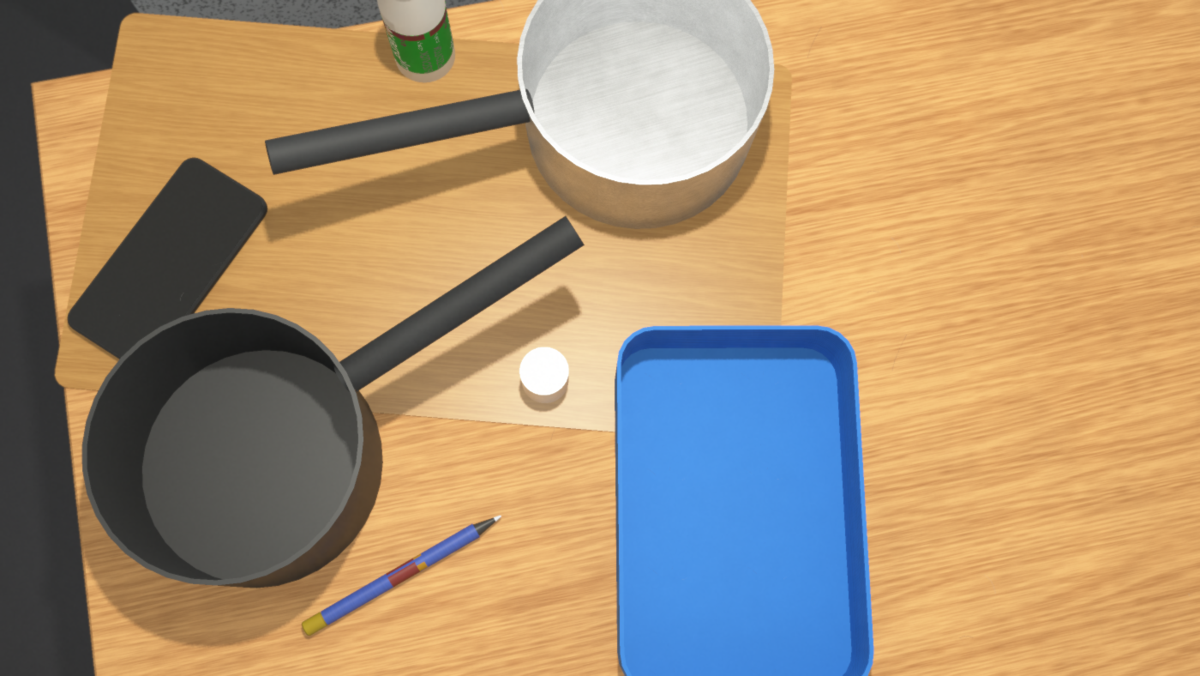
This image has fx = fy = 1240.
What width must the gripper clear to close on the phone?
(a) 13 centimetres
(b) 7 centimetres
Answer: (b)
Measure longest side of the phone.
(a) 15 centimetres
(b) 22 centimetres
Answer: (a)
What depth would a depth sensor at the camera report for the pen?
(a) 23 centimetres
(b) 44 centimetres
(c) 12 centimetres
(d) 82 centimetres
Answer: (d)
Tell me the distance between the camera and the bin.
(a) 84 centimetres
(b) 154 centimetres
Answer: (a)
